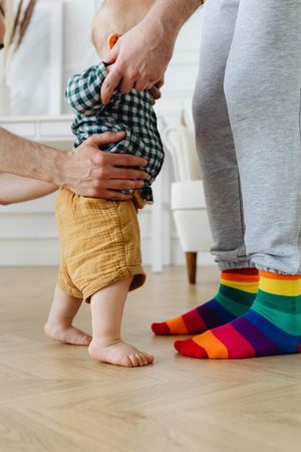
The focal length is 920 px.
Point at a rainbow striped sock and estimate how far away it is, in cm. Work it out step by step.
Position in the image: (217, 306)
Edge pixels: (155, 333), (258, 278)
Size in pixels = √((258 - 155)² + (333 - 278)²) = 117 px
Physical size ≈ 22.8 cm
Depth = focal length × physical size / size in pixels = 920 × 22.8 / 117 = 179.3 cm
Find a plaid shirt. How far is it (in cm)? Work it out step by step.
Position in the image: (116, 120)
Edge pixels: (72, 76), (161, 167)
Size in pixels = √((161 - 72)² + (167 - 76)²) = 127 px
Physical size ≈ 22.2 cm
Depth = focal length × physical size / size in pixels = 920 × 22.2 / 127 = 160.8 cm
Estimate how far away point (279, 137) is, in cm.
155.1
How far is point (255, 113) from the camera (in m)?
1.56
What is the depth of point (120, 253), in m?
1.57
